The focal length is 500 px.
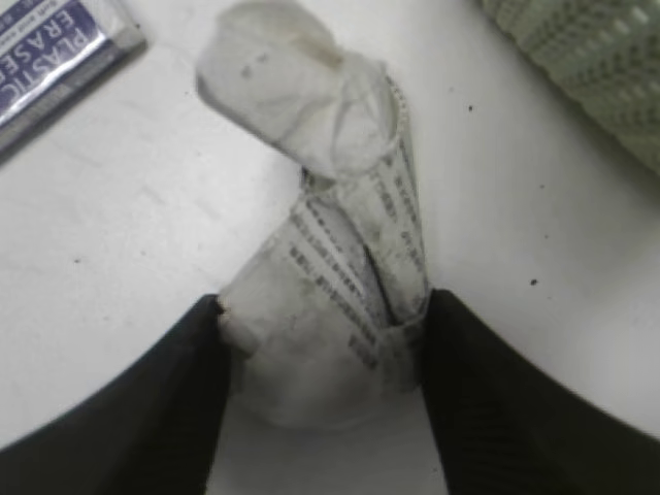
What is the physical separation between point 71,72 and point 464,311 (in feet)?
0.319

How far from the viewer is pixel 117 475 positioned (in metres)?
0.057

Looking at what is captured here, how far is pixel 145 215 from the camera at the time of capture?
11.5 cm

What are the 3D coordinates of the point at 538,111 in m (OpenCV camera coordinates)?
(0.046, -0.026, 0.115)

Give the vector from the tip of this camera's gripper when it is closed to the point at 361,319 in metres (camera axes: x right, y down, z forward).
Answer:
(0.007, -0.009, -0.026)

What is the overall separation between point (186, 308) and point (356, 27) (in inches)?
2.92

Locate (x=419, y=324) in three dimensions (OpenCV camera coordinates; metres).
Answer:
(0.017, 0.019, 0.101)

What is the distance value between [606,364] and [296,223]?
82 mm

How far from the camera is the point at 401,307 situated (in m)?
0.096

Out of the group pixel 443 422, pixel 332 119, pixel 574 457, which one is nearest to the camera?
pixel 574 457

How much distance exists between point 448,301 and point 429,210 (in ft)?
0.069

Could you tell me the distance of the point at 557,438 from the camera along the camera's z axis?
0.218ft

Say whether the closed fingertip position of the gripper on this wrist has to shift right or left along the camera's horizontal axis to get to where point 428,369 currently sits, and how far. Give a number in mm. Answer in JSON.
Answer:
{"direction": "right", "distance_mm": 22}

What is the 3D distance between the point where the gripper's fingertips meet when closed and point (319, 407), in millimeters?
24

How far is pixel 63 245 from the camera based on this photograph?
0.376 ft

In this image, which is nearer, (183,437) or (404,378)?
(183,437)

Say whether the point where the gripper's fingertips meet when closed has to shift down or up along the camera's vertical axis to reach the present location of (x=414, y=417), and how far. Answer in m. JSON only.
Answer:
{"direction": "down", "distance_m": 0.019}

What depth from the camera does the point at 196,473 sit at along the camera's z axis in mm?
94

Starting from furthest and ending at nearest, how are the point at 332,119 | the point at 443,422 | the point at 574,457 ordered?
the point at 443,422
the point at 332,119
the point at 574,457

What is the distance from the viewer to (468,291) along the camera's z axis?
0.117 metres

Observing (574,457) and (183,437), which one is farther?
(183,437)

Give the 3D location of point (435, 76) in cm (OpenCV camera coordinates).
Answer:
(2.3, -3.4, 11.4)

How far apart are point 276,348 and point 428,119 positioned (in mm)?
60

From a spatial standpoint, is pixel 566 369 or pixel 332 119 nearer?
pixel 332 119

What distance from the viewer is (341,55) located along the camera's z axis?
0.285ft

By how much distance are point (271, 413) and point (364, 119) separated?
5.9 centimetres

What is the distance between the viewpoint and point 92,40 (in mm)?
105
